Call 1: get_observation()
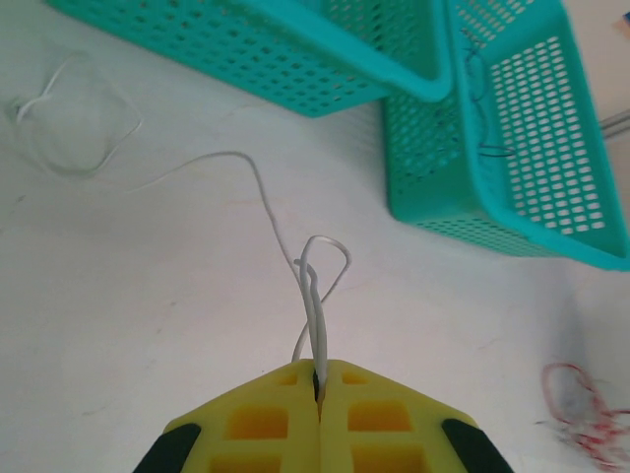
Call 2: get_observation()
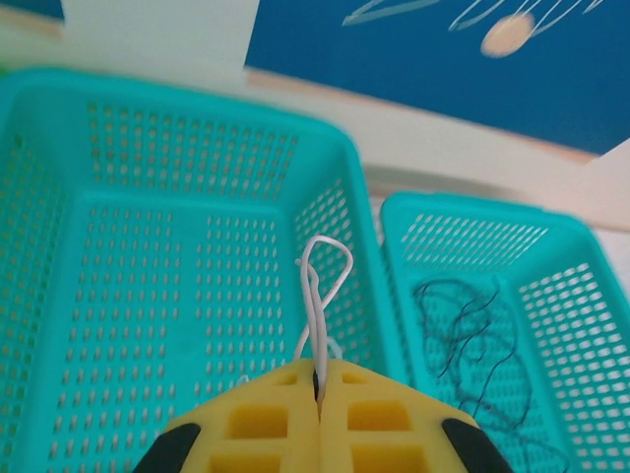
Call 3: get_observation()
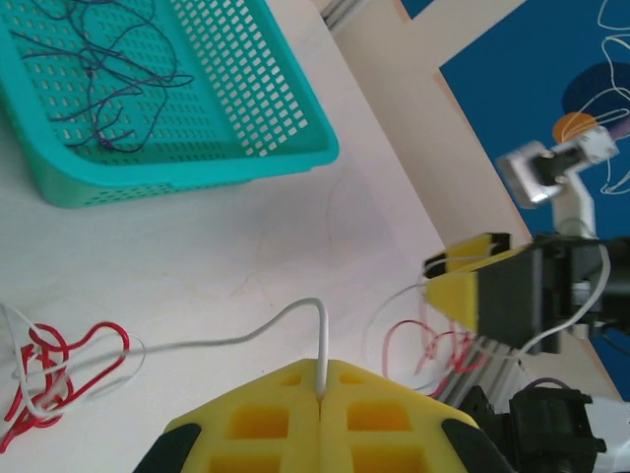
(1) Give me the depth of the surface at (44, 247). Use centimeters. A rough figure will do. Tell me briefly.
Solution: Maybe 26 centimeters.
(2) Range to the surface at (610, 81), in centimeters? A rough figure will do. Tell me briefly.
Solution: 58 centimeters.
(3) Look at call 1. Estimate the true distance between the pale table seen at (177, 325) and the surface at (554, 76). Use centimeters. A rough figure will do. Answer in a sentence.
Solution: That's roughly 49 centimeters.
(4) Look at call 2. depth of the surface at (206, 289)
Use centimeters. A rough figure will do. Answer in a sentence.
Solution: I'd estimate 33 centimeters.
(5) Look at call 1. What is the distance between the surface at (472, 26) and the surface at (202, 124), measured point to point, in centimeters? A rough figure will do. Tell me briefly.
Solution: Roughly 40 centimeters in a straight line.
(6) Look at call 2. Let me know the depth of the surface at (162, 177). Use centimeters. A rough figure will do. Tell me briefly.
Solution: Looks like 34 centimeters.
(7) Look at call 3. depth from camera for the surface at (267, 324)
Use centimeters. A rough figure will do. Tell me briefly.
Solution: Estimated at 35 centimeters.
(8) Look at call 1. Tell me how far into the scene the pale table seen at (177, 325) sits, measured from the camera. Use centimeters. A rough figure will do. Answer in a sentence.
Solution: It's roughly 21 centimeters from the lens.
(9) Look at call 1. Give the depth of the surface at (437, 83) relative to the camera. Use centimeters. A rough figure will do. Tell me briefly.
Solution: 24 centimeters.
